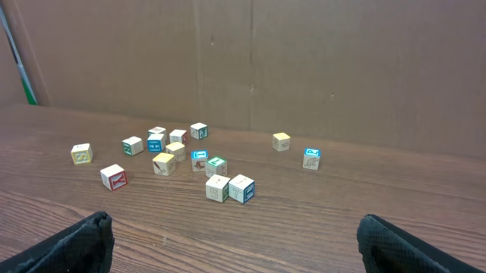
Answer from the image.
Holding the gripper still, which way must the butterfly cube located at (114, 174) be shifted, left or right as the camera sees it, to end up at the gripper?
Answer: right
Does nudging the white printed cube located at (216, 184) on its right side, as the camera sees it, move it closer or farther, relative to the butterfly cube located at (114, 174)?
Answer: closer
